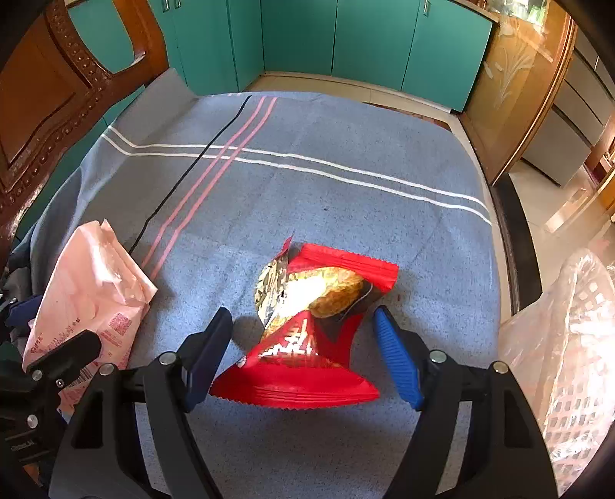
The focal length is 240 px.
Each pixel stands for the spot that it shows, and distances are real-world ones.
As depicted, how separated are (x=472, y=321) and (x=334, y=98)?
246 millimetres

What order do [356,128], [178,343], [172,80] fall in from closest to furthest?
[178,343], [356,128], [172,80]

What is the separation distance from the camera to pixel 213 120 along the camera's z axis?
0.727 ft

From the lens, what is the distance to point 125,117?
19.6 cm

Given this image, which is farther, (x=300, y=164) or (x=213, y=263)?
(x=300, y=164)

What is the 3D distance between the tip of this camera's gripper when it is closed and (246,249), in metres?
0.05

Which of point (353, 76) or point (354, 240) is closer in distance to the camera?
point (354, 240)

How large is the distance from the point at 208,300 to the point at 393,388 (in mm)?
114

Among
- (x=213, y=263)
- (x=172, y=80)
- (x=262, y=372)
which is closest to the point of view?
(x=262, y=372)

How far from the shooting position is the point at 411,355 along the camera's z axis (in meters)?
0.07

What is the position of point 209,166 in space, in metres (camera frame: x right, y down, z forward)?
(-0.083, -0.072, 0.184)

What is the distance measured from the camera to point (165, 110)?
23.0 centimetres

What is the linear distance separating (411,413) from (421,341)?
5.0cm

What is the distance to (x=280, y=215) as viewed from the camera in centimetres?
15.6

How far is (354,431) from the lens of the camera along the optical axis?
0.299ft

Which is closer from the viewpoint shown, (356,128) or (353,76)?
(356,128)

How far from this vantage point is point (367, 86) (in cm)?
115.3

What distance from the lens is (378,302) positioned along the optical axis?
125 millimetres

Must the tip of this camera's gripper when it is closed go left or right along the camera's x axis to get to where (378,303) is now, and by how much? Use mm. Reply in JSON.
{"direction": "right", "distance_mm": 40}

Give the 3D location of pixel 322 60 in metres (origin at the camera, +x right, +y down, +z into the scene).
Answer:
(0.102, -1.107, 1.059)

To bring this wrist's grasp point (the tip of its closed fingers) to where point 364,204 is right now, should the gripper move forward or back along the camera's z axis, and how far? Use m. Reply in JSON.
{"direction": "forward", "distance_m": 0.029}

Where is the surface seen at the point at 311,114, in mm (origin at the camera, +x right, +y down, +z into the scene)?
(6, -136, 211)

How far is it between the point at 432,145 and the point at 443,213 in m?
0.09

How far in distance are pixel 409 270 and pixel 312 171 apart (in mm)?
101

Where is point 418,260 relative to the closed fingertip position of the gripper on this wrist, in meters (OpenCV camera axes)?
(0.070, -0.029, 0.007)

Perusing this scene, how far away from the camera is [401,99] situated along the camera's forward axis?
1116 mm

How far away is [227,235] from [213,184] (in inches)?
2.11
